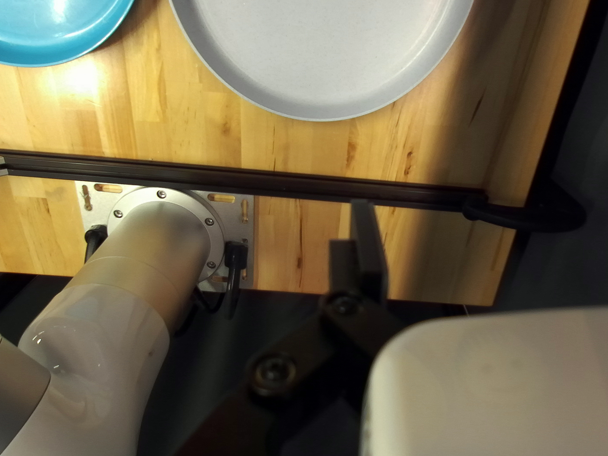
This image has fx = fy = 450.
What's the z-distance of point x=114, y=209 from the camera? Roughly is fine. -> 0.48 meters from the camera.
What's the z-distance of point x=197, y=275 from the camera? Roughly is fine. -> 0.44 meters from the camera.
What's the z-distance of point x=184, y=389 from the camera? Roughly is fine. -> 0.57 meters from the camera.
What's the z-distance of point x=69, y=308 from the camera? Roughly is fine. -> 0.33 meters from the camera.
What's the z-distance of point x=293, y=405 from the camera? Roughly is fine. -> 0.09 meters from the camera.
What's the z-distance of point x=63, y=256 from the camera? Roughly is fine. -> 0.53 meters from the camera.
